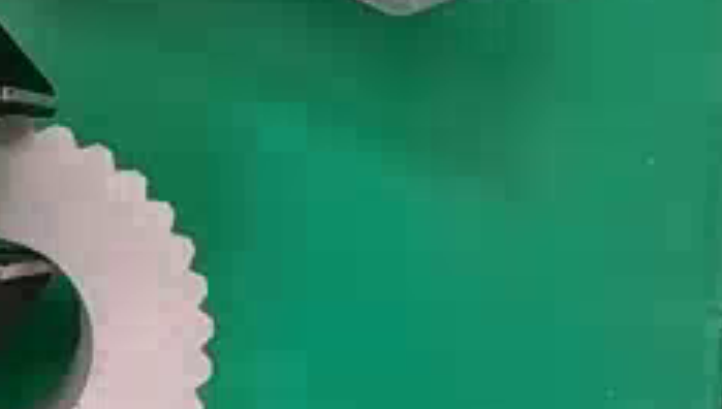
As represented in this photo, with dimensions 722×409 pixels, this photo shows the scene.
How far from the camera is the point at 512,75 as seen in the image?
13.86 inches

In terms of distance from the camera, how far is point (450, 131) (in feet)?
1.06

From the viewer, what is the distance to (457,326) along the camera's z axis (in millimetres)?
319

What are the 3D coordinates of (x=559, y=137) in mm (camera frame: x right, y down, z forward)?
(107, -37, 370)

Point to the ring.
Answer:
(140, 302)

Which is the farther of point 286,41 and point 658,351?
point 658,351

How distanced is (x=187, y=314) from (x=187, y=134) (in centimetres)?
9.6

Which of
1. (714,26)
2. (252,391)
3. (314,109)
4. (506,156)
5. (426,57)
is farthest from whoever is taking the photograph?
(714,26)

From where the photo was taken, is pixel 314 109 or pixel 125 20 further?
pixel 314 109

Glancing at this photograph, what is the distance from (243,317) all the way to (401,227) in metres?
0.09

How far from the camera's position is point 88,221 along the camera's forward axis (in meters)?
0.16

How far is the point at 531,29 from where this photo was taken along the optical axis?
36.3 cm

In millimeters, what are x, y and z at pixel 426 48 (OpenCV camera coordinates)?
(30, -74, 318)

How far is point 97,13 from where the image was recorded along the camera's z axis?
0.23 metres

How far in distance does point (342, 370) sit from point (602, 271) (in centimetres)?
18.1

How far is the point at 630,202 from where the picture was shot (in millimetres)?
405

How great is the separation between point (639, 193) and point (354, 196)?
0.686 ft

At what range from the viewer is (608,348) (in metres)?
0.39
